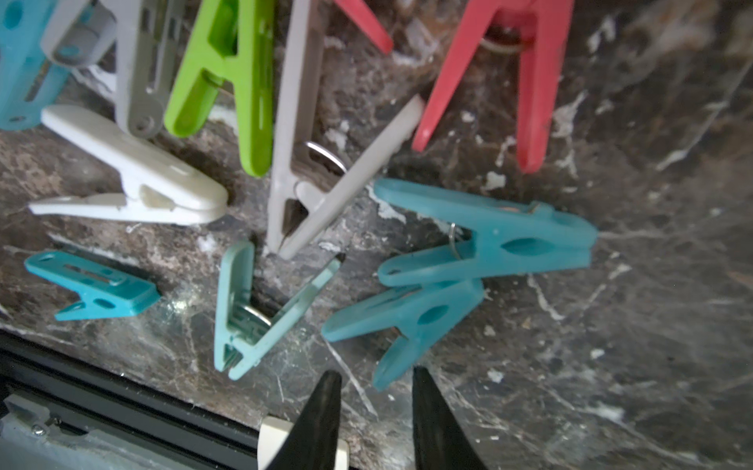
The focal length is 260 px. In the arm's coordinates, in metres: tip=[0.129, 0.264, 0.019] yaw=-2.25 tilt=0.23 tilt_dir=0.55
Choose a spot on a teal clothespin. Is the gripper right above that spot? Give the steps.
Teal clothespin: pixel (415, 322)
Spot straight below the gripper: (378, 378)
Error right in the image ~ 0.012 m
Error up in the image ~ 0.028 m
Image right, in the arm's axes = (cos(yaw), sin(yaw)) = (cos(-2.25), sin(-2.25)) = (-0.628, -0.778)
Image up, in the arm's axes = (-sin(yaw), cos(yaw)) = (0.778, -0.628)
Move = error right * image right + error up * image up = 0.012 * (-0.628, -0.778) + 0.028 * (0.778, -0.628) = (0.014, -0.027) m
Target = tip + move = (0.129, 0.264) + (0.014, -0.027) = (0.143, 0.237) m
Length of the move = sqrt(0.014**2 + (-0.027)**2) = 0.030 m
Lined up (within 0.02 m)? 0.030 >= 0.02, so no
